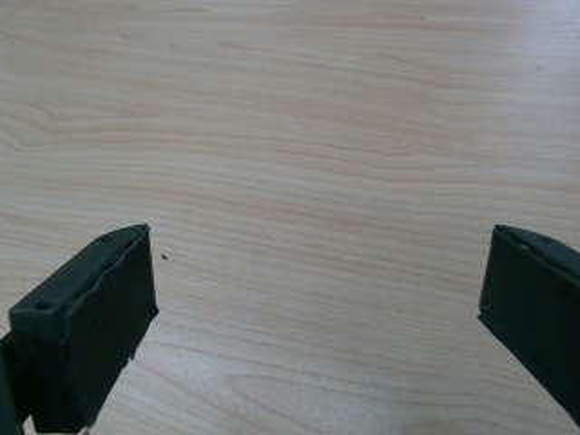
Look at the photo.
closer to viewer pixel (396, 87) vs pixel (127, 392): Pixel (127, 392).
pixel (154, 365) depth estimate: 0.137 meters.
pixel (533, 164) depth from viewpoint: 0.185 meters.
